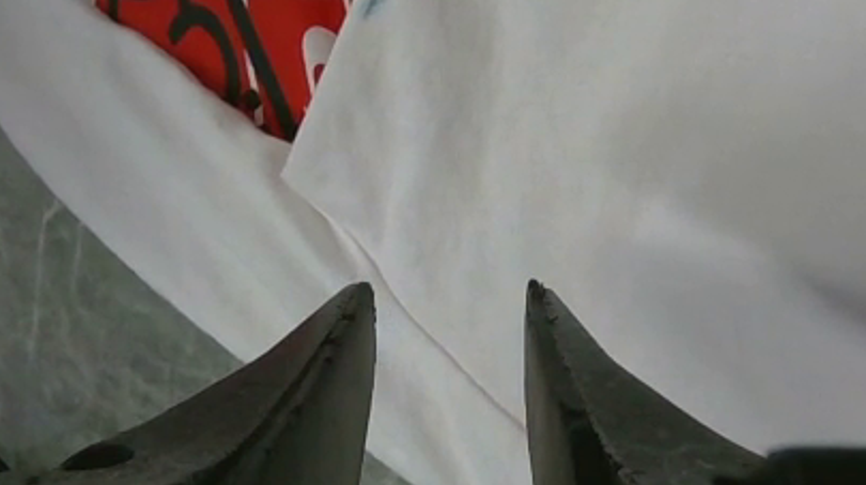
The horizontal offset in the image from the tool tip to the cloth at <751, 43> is 5.8 cm right.
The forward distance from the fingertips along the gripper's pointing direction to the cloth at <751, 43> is 4.6 cm.
